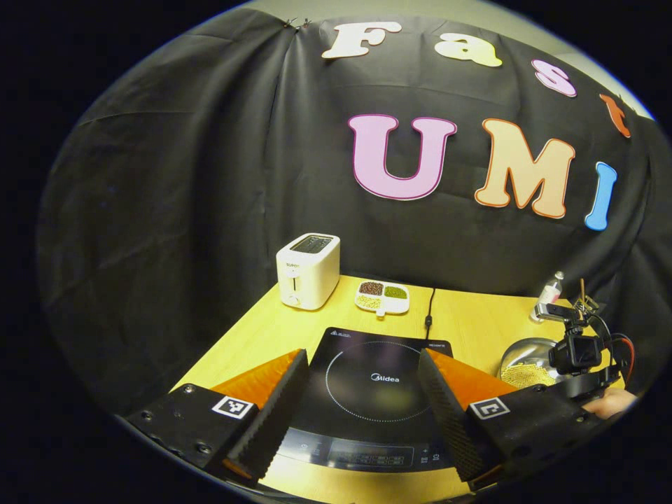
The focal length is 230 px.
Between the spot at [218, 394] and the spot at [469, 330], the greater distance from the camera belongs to the spot at [469, 330].
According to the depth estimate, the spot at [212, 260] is six hundred forty-one millimetres from the camera.
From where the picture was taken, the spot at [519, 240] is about five hundred sixteen millimetres away.
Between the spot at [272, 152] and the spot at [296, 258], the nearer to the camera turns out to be the spot at [296, 258].
